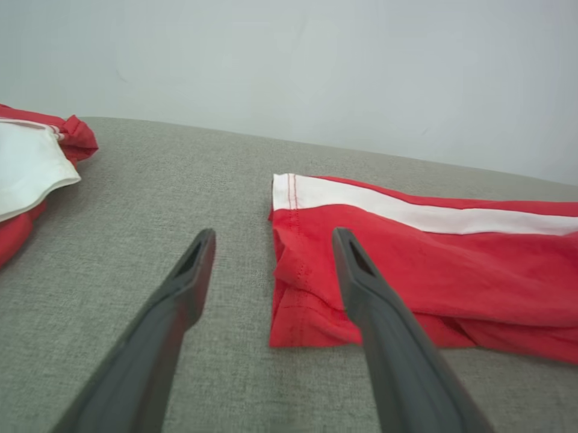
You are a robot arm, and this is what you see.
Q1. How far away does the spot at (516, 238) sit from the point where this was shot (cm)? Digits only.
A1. 20.7

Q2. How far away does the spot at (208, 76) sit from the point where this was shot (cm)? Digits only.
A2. 46.1

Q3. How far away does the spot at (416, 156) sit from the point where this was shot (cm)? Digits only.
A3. 55.8

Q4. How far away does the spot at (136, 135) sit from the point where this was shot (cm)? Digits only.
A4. 31.6

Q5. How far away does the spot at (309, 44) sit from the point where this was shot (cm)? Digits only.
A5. 44.2

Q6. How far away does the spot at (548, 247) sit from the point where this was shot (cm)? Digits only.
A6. 20.3

